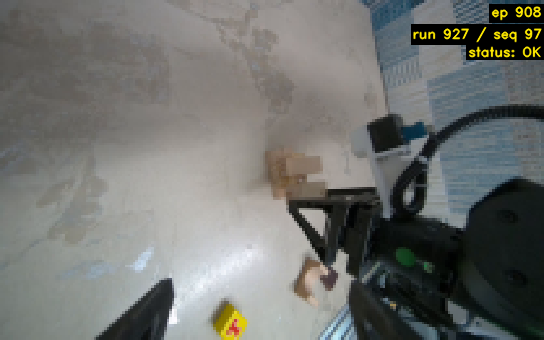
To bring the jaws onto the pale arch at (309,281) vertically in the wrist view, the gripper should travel 22.9 centimeters down.
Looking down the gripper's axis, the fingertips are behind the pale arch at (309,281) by 14.6 centimeters.
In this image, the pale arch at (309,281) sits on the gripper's right.
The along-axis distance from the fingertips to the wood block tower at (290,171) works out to 16.9 centimeters.
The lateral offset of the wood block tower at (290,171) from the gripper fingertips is 4.2 centimeters to the right.
